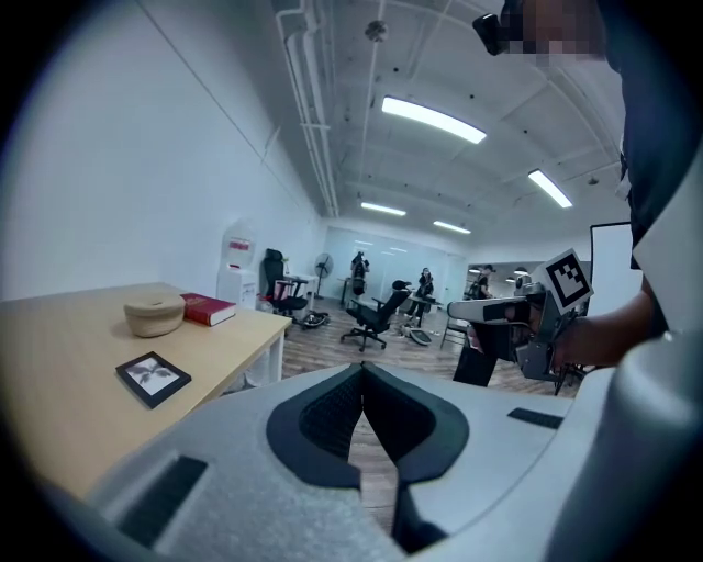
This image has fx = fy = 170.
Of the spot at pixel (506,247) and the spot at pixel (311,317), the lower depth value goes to the spot at pixel (311,317).
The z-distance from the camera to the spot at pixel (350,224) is 17.2 feet.
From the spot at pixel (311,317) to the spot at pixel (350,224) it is 11.9 feet.
